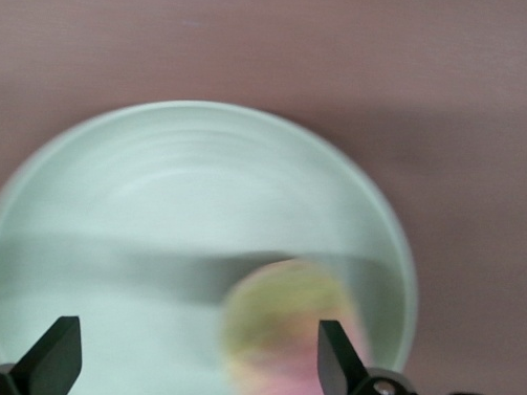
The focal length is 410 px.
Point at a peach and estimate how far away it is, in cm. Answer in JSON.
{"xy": [295, 341], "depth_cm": 17.3}
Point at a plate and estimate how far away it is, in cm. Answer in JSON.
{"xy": [155, 190], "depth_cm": 21.6}
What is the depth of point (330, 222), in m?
0.214
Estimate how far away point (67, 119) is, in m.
0.214
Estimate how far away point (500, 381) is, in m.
0.246
